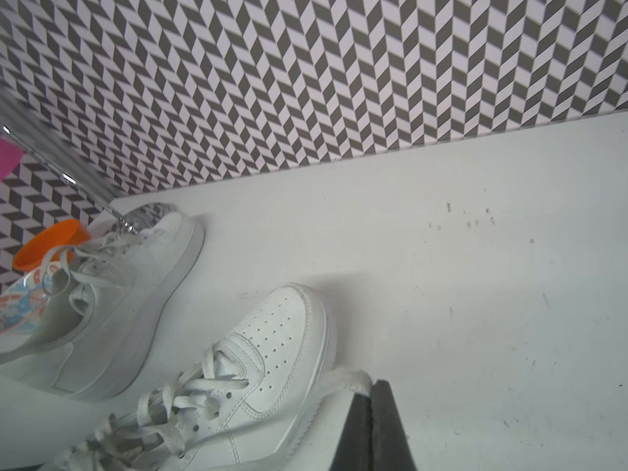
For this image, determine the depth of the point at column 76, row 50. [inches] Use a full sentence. The z-distance from the camera to the point at column 76, row 50 is 20.6 inches.
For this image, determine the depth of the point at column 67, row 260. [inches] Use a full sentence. The z-distance from the camera to the point at column 67, row 260 is 14.0 inches.
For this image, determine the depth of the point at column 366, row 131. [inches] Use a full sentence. The z-distance from the camera to the point at column 366, row 131 is 19.7 inches.
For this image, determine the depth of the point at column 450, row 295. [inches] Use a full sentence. The z-distance from the camera to the point at column 450, row 295 is 11.1 inches.
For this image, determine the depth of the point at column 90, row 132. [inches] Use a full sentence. The z-distance from the camera to the point at column 90, row 132 is 25.7 inches.
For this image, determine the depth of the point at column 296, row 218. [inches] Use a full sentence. The z-distance from the camera to the point at column 296, row 218 is 18.0 inches.
